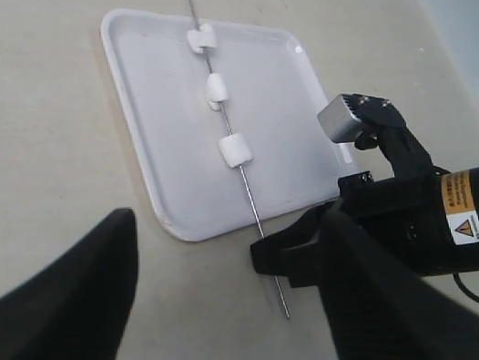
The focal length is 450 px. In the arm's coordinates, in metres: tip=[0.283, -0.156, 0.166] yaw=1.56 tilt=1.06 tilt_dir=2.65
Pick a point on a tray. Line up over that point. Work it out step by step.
Tray: pixel (162, 106)
Where the gripper would land: (18, 311)
Gap right in the picture ≈ 0.075 m
Gap up in the picture ≈ 0.157 m
Picture right, in the arm's axes = (cos(yaw), sin(yaw)) = (cos(1.56), sin(1.56)) = (0.011, 1.000)
Picture up, in the arm's axes = (-sin(yaw), cos(yaw)) = (-1.000, 0.011)
Move = gap right * picture right + gap up * picture up = 0.075 * (0.011, 1.000) + 0.157 * (-1.000, 0.011) = (-0.156, 0.077) m
Goal = tip + move = (0.283, -0.156) + (-0.156, 0.077) = (0.127, -0.079) m
Distance to move = sqrt((-0.156)^2 + 0.077^2) = 0.174 m
Lined up before the move (within 0.02 m)? 0.174 >= 0.02, so no
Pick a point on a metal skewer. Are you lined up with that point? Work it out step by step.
Metal skewer: pixel (249, 191)
Where the gripper would land: (18, 311)
Gap right in the picture ≈ 0.160 m
Gap up in the picture ≈ 0.104 m
Picture right, in the arm's axes = (cos(yaw), sin(yaw)) = (cos(1.56), sin(1.56)) = (0.011, 1.000)
Picture up, in the arm's axes = (-sin(yaw), cos(yaw)) = (-1.000, 0.011)
Move = gap right * picture right + gap up * picture up = 0.160 * (0.011, 1.000) + 0.104 * (-1.000, 0.011) = (-0.102, 0.161) m
Goal = tip + move = (0.283, -0.156) + (-0.102, 0.161) = (0.181, 0.005) m
Distance to move = sqrt((-0.102)^2 + 0.161^2) = 0.191 m
Lined up (within 0.02 m)? 0.191 >= 0.02, so no
